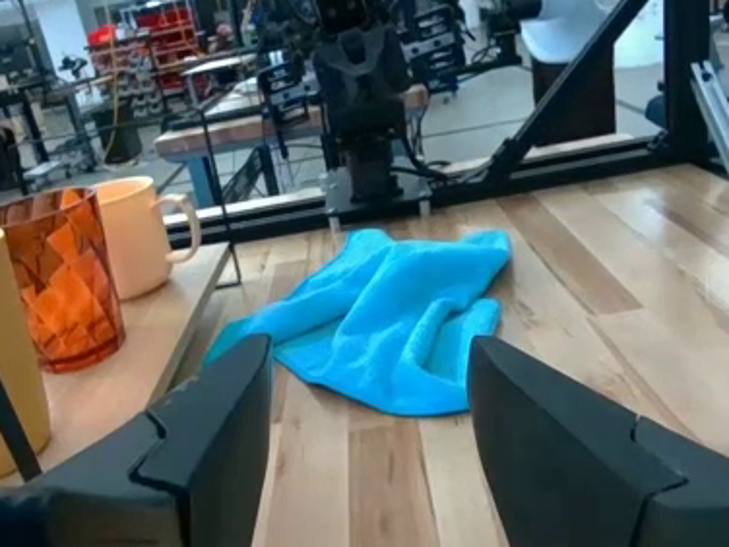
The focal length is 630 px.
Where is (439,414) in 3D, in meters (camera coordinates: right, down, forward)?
(0.046, 0.087, 0.397)

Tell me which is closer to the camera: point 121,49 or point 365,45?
point 365,45

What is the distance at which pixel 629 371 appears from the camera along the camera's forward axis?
0.407 metres

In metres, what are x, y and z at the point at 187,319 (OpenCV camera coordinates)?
(-0.139, 0.036, 0.484)

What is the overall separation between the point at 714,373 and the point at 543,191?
392 millimetres

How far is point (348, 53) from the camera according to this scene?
0.609 metres

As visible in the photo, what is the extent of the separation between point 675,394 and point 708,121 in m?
0.444

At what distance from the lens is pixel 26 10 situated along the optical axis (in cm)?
430.0

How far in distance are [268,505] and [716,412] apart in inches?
10.00

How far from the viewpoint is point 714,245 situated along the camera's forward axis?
0.548 meters

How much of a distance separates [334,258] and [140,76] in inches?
174.66

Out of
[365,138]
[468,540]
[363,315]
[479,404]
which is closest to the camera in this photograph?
[479,404]

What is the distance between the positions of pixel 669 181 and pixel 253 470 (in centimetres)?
72.5

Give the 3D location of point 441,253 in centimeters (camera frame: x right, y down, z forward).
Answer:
(6.3, -1.7, 53.1)

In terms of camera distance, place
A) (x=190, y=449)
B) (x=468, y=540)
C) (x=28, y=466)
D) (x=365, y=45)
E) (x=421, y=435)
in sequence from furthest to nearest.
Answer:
1. (x=365, y=45)
2. (x=421, y=435)
3. (x=468, y=540)
4. (x=28, y=466)
5. (x=190, y=449)

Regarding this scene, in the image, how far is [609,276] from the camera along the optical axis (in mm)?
528

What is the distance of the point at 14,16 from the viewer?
4.317m

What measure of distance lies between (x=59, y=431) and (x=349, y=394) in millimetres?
181

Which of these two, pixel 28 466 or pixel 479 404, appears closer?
pixel 479 404

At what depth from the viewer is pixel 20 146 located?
4371mm

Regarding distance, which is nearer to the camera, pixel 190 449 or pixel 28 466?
pixel 190 449

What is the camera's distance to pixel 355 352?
0.450 metres

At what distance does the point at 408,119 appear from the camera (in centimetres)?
74.4
